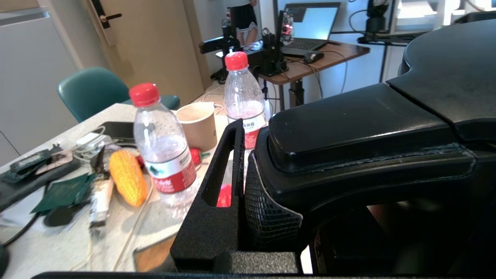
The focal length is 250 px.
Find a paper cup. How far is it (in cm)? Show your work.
Pixel: (195, 113)
Edge pixels: (194, 103), (198, 148)
Size in pixels = √((198 - 194)² + (148 - 103)²) = 45 px
Actual size ≈ 9.6 cm
Depth = focal length × actual size / size in pixels = 250 × 9.6 / 45 = 53.3 cm
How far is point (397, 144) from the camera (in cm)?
6.3
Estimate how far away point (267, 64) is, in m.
1.008
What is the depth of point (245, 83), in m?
0.377
